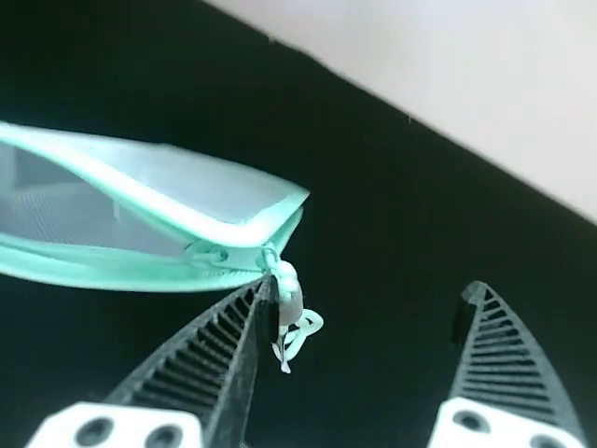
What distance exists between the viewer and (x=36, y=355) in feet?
1.11

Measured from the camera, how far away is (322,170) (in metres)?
0.43

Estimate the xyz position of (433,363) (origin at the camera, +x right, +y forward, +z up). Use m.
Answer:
(0.112, 0.344, -0.117)

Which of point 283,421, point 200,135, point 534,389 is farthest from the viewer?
point 200,135

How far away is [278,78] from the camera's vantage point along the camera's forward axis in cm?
47.5

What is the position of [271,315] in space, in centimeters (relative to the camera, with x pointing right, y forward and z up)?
(-0.7, 13.0, -2.9)

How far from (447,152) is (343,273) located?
177 millimetres

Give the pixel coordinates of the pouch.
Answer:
(141, 200)

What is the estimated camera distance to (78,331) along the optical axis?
34.8cm

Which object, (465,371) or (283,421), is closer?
(465,371)

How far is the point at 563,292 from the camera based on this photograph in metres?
0.38

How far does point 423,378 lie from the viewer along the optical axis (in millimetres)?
338

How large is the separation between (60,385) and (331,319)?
220 millimetres

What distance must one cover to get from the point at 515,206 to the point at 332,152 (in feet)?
0.61

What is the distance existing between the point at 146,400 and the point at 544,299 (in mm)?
386

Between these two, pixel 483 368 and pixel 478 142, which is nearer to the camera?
pixel 483 368

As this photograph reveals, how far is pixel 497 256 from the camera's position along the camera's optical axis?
0.39 metres

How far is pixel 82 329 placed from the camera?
0.35 meters
